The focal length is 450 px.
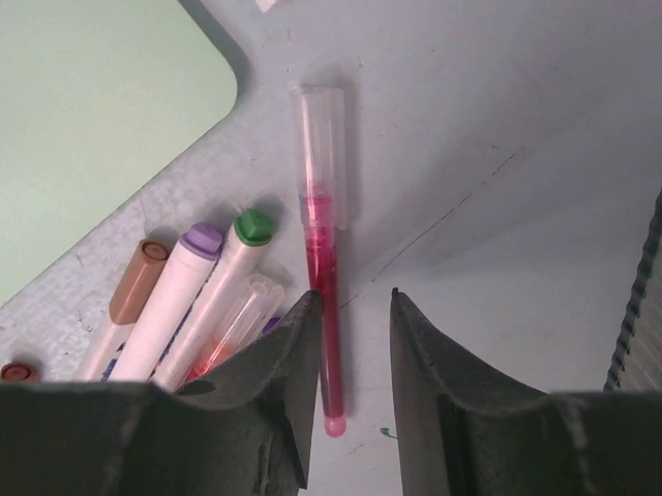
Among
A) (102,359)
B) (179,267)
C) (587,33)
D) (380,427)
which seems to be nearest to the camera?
(587,33)

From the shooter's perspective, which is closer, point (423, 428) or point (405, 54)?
point (423, 428)

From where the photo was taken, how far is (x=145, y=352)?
0.163m

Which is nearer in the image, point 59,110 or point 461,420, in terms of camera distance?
point 461,420

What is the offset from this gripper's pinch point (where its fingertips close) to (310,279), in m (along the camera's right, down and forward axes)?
(-0.015, -0.006, 0.002)

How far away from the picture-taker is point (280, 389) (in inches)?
2.87

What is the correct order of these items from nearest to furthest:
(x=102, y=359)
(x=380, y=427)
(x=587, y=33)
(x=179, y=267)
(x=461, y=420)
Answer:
(x=461, y=420) → (x=587, y=33) → (x=179, y=267) → (x=102, y=359) → (x=380, y=427)

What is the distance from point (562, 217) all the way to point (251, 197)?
102mm

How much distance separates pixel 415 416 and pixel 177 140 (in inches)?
3.95

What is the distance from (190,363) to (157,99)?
96 millimetres

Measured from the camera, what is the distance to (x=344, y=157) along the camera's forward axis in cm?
13.5

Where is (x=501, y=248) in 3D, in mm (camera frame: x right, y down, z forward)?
(59, 0, 151)

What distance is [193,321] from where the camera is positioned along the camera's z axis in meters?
0.158

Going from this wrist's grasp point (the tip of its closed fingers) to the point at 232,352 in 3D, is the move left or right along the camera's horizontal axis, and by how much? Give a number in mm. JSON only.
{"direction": "left", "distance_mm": 44}

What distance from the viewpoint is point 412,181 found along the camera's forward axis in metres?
0.139

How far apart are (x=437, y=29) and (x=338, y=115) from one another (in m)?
0.035

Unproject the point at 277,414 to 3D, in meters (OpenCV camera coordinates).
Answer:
(-0.008, 0.025, 0.066)

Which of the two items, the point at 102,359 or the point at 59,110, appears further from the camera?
the point at 102,359

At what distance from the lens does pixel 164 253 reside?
0.151m

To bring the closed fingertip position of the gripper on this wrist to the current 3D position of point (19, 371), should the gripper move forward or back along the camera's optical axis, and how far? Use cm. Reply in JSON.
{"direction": "forward", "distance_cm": 3.0}

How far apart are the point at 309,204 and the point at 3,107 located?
9.0 centimetres

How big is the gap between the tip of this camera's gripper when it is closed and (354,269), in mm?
12

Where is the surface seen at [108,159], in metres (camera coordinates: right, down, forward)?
(-0.066, -0.026, 0.136)

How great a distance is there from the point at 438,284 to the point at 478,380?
0.086m

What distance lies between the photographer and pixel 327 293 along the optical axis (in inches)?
6.00

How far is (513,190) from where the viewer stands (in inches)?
5.49

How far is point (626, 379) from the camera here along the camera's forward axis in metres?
0.097
